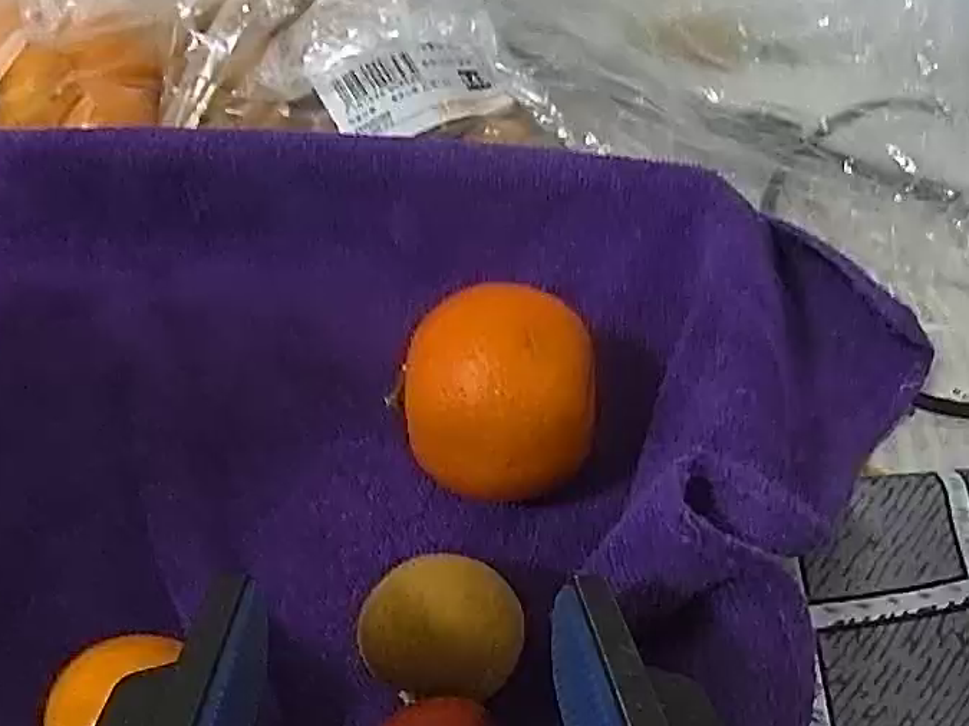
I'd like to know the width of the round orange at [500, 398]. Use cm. 3.6 centimetres wide.
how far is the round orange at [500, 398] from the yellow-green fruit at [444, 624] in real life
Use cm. Straight line: 4.1 centimetres.
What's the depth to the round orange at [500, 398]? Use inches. Approximately 6.1 inches.
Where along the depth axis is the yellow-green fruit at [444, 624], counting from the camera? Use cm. I'd say 13.9 centimetres.
